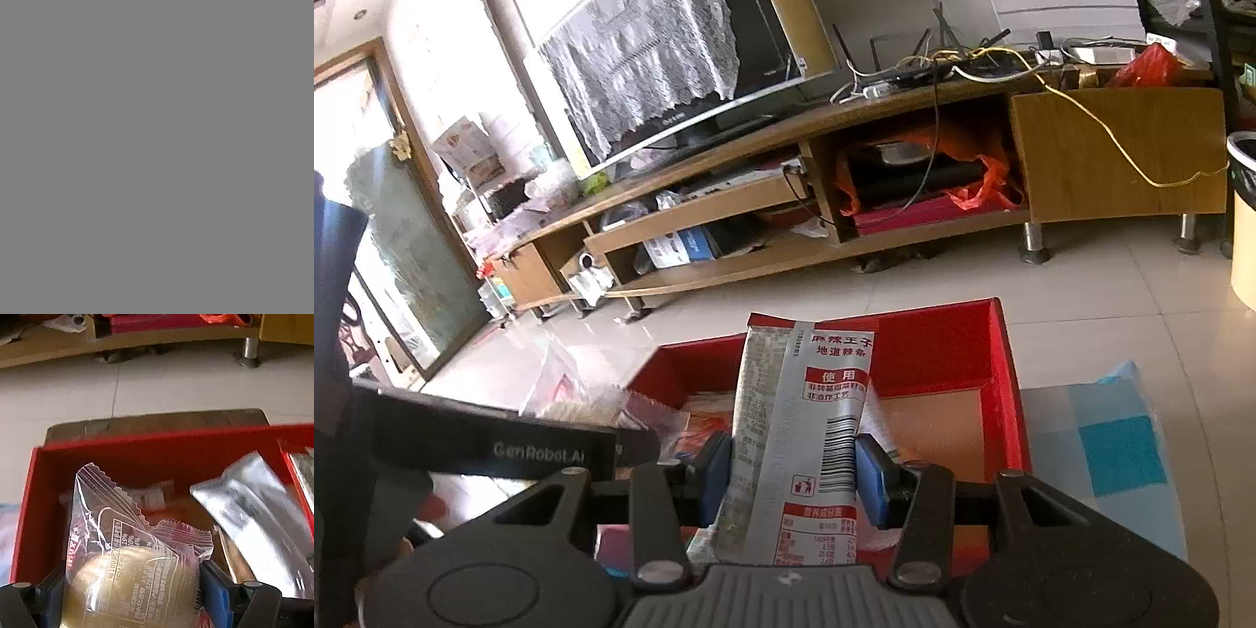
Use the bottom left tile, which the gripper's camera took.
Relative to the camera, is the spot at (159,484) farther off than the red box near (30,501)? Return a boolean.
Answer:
True
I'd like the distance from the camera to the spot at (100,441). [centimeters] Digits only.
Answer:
27.7
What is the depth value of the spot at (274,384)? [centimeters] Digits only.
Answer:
84.3
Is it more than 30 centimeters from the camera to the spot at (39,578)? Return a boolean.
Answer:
False
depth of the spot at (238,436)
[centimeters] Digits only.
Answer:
28.3
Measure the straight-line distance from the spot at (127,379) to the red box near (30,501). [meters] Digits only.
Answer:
0.681
